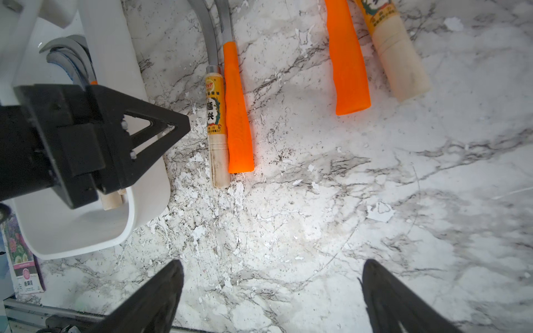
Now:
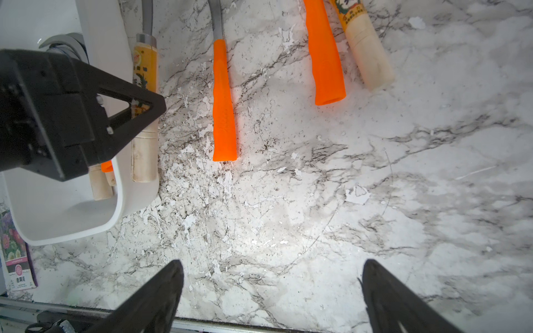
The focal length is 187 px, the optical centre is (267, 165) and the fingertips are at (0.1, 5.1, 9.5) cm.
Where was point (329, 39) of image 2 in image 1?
[353, 43]
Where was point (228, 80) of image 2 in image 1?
[241, 85]
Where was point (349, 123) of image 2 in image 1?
[372, 135]
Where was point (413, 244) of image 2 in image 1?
[441, 266]
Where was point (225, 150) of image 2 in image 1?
[240, 161]
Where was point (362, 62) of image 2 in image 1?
[391, 70]
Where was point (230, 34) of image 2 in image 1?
[241, 35]
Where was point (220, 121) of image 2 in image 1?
[234, 129]
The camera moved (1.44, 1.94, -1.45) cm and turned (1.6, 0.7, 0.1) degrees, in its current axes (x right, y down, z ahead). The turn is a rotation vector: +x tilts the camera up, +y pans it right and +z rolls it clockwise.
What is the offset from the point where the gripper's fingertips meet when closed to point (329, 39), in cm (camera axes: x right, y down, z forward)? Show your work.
Same point in image 1: (353, 43)
Lens distortion: small
Corrected for the turn = (353, 43) rotated by (-1.6, -0.7, -0.1) degrees = (349, 51)
Shift in x = 349 - 329 = 20 px
Pixels from centre = 349 - 267 = 82 px
Depth = (focal length × move right - pixels from centre × move ahead) / shift = (187 × 1.44 - 82 × (-1.45)) / 20 = (269.28 - (-118.9)) / 20 = 388.18 / 20 = 19.4 cm
Right of the camera ≈ 6.4 cm
Down from the camera ≈ -12.2 cm
From the fingertips = (right, down, depth) - fingertips = (6.4, -12.2, 19.4) - (0.1, 5.1, 9.5) = (6.3, -17.3, 9.9) cm
Between the fingers? no
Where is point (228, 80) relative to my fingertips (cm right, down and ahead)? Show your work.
Same point in image 1: (241, 85)
Lens distortion: small, but non-square pixels can throw off triangulation
Depth by eye ≈ 23.8 cm
Right of the camera ≈ -5.0 cm
Down from the camera ≈ -10.1 cm
From the fingertips = (right, down, depth) - fingertips = (-5.0, -10.1, 23.8) - (0.1, 5.1, 9.5) = (-5.1, -15.2, 14.3) cm
Between the fingers? no
